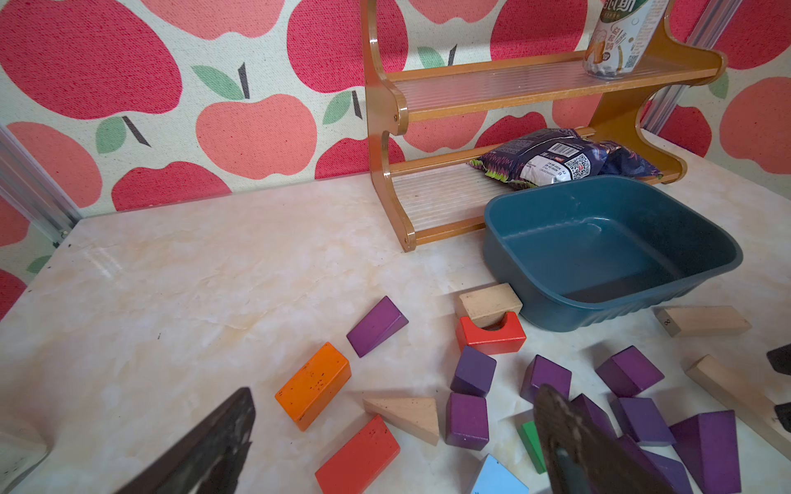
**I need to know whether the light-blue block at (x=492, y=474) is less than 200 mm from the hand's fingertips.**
yep

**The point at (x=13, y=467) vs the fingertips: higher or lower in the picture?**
The point at (x=13, y=467) is lower in the picture.

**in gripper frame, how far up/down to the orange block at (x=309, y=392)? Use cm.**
The up/down offset of the orange block at (x=309, y=392) from the tool axis, in gripper coordinates, is 12.1 cm down.

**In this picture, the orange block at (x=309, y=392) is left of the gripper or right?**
Left, as far as I can tell.

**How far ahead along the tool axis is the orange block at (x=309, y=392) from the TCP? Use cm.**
9.0 cm.

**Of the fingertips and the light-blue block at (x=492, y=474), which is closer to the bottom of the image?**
The light-blue block at (x=492, y=474) is nearer the bottom of the image than the fingertips.

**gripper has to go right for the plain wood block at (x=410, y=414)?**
yep

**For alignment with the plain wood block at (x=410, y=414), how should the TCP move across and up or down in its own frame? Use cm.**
You'd move 1.6 cm right and 12.5 cm down.

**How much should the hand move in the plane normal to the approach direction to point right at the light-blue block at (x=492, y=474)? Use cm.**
It's 7.1 cm right and 13.4 cm down in the gripper's frame.

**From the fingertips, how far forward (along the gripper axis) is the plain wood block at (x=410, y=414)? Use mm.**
75 mm in the pointing direction.

